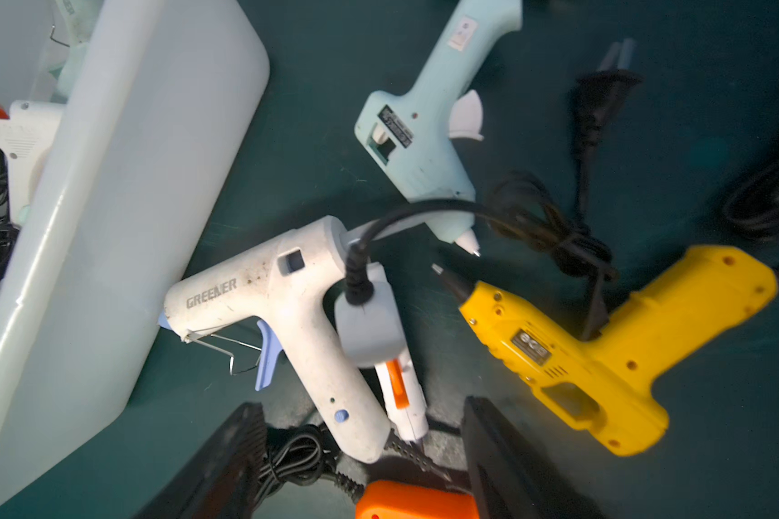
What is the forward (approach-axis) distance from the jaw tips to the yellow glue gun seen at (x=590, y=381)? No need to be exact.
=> 5 cm from the fingertips.
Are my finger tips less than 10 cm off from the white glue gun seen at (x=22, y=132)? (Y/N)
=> N
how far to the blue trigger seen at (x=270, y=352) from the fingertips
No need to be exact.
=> I estimate 14 cm.
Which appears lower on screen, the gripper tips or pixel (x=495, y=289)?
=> In the photo, the gripper tips appear lower than pixel (x=495, y=289).
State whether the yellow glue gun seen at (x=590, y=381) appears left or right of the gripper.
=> Right, judging by the image.
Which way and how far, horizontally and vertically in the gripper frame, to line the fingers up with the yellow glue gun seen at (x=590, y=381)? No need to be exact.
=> You'd move 12 cm right and 4 cm down.
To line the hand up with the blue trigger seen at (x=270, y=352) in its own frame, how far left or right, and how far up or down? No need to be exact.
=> You'd move 6 cm left and 7 cm down.
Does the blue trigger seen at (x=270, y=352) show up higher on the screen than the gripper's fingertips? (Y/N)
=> Y.
